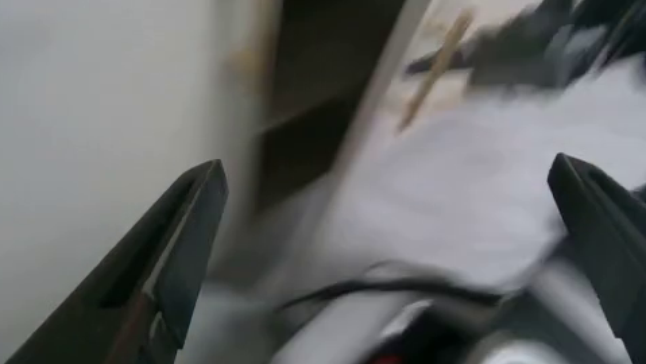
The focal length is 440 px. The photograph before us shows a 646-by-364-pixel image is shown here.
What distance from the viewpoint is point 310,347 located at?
0.64 meters

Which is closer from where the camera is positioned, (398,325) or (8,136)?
(8,136)

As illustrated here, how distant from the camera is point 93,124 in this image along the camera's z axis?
20.63 inches

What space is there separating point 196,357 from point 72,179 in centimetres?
43.4

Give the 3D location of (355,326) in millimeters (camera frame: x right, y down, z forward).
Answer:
(52, 224, 671)

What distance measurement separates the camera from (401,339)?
682mm

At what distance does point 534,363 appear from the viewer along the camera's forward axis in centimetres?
47.2

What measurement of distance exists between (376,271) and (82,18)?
0.52 m

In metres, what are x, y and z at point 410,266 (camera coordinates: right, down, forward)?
(0.151, 0.143, 0.736)

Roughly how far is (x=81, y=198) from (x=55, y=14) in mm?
272

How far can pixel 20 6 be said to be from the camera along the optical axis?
38.1 centimetres

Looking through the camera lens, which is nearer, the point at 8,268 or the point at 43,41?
the point at 43,41

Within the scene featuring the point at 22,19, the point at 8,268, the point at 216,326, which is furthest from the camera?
the point at 216,326

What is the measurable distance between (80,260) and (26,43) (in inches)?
15.49

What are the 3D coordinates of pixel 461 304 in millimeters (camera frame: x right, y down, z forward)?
(240, 210, 734)

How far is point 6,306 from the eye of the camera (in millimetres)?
655

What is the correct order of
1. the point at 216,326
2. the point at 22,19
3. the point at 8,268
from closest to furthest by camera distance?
1. the point at 22,19
2. the point at 8,268
3. the point at 216,326

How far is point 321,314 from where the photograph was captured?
66.8cm

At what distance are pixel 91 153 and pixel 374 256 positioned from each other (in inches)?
17.34

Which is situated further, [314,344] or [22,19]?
[314,344]

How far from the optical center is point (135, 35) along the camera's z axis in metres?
0.47

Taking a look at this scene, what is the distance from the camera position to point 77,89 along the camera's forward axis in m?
0.48

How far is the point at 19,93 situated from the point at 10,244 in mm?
231
